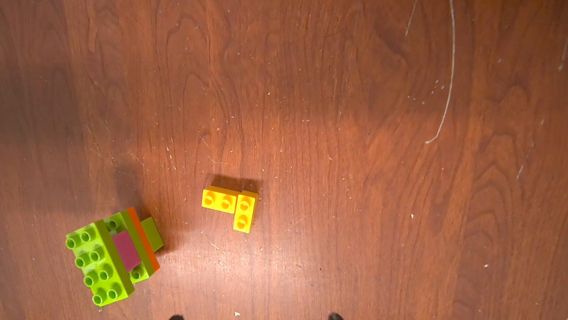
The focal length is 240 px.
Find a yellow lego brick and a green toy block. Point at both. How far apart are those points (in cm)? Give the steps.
Yellow lego brick: at (248, 198), depth: about 21.1 cm
Green toy block: at (89, 242), depth: about 19.4 cm
Offset in the image plane: about 13.3 cm
Depth offset = 21.1 - 19.4 = 1.7 cm
Total distance = sqrt(offset in the image plane^2 + depth offset^2) = sqrt(13.3^2 + 1.7^2) = 13.4 cm
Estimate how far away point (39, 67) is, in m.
0.245
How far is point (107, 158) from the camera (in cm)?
25.0
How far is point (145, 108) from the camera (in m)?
0.233
